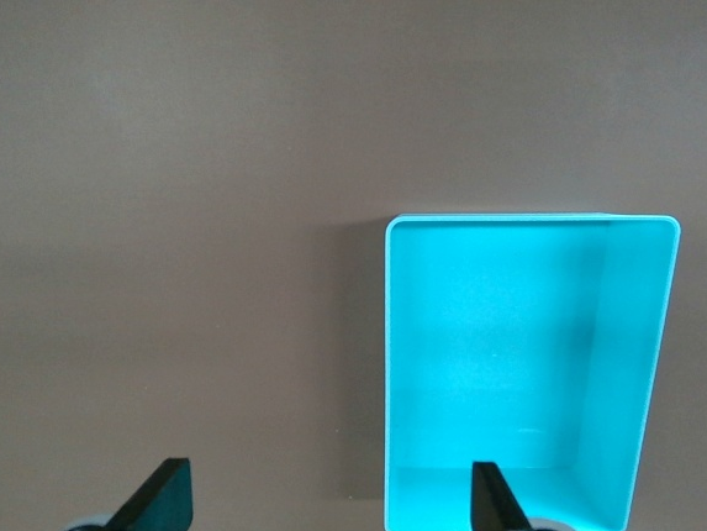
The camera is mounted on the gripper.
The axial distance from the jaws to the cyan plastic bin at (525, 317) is 35.4 centimeters.
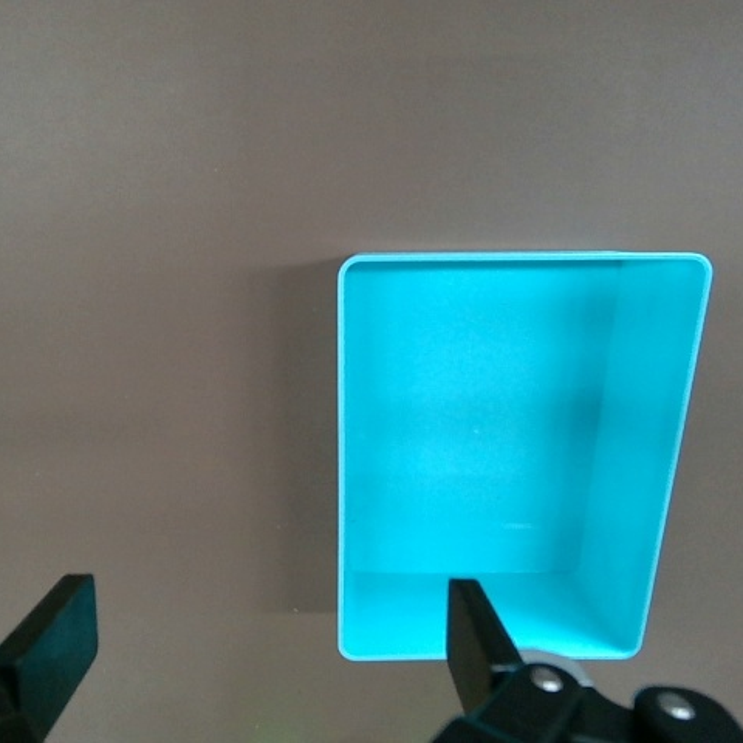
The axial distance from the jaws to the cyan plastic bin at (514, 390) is 35.3 centimeters.
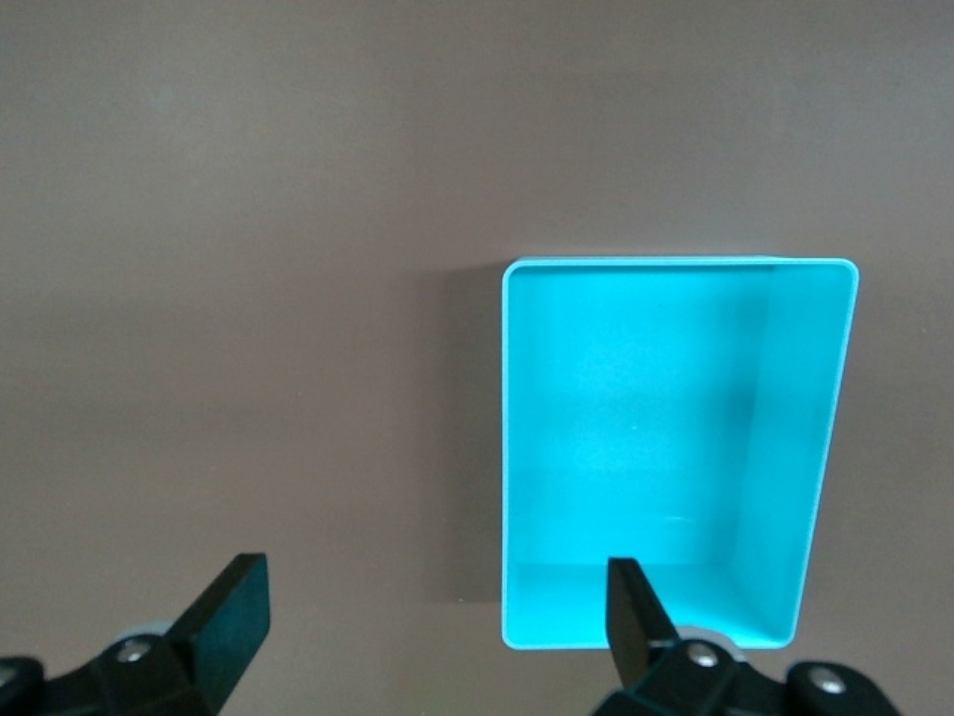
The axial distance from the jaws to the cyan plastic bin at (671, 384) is 35.3 centimeters.
